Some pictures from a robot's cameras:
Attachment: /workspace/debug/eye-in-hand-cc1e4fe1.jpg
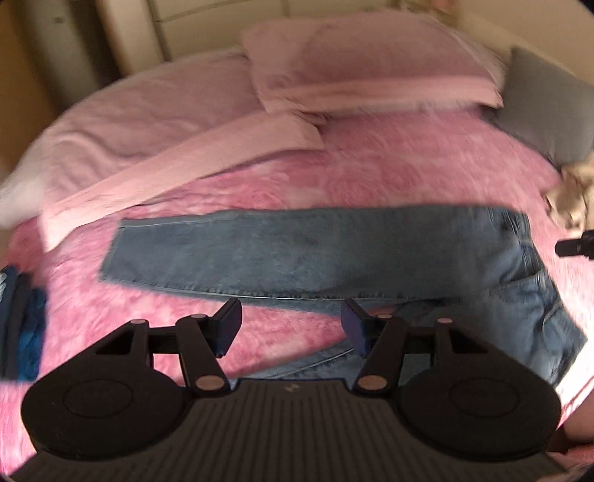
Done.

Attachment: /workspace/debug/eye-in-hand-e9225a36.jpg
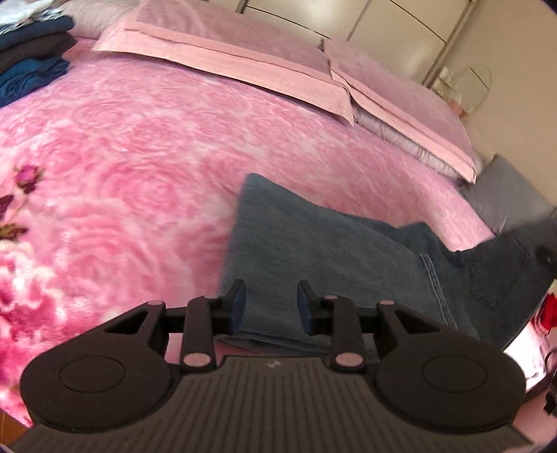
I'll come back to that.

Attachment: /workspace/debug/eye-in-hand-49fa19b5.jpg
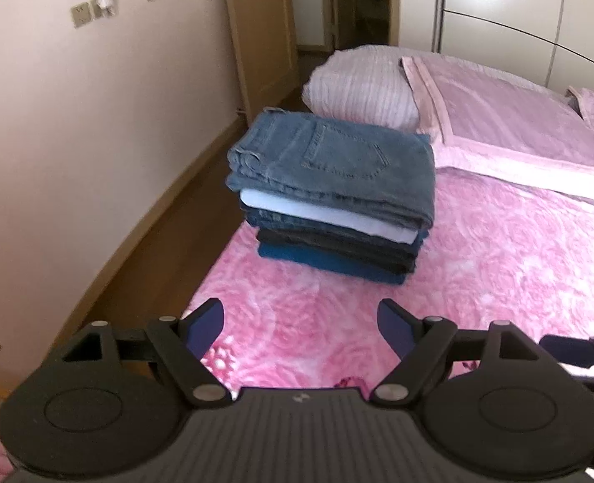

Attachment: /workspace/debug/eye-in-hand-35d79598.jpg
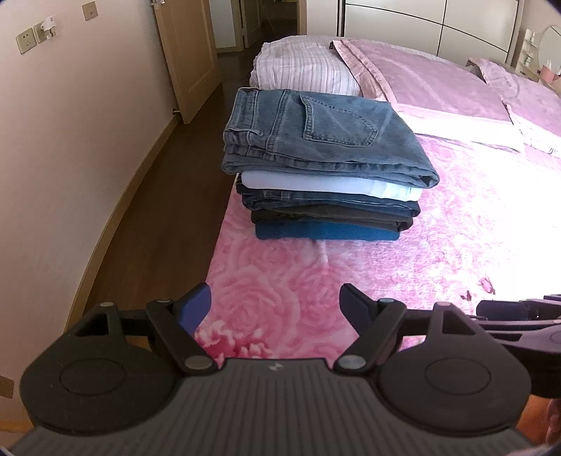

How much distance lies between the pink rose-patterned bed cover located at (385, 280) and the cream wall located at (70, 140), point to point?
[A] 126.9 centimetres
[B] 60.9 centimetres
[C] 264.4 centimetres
A
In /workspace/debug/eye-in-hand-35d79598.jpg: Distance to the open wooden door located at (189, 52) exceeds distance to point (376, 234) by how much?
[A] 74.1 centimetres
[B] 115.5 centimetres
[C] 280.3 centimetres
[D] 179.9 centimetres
B
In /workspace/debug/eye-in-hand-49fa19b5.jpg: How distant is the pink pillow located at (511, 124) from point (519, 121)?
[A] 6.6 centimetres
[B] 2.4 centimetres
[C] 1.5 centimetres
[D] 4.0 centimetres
D
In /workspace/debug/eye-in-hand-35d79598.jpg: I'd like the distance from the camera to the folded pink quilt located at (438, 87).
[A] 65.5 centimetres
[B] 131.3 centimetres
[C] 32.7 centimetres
A
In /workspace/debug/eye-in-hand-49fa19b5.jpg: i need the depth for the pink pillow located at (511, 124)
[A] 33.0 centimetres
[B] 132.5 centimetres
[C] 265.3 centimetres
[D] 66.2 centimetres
D
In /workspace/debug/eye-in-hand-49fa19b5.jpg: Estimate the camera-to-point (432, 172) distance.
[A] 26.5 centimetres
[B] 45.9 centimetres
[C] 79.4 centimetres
B
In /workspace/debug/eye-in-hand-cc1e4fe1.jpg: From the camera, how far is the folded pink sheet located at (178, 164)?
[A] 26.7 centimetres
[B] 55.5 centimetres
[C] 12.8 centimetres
B
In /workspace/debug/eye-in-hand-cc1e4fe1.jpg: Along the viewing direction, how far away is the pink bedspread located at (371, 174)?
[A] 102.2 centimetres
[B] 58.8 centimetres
B
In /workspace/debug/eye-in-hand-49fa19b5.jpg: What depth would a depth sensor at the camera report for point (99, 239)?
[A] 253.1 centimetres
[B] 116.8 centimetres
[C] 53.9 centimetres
B
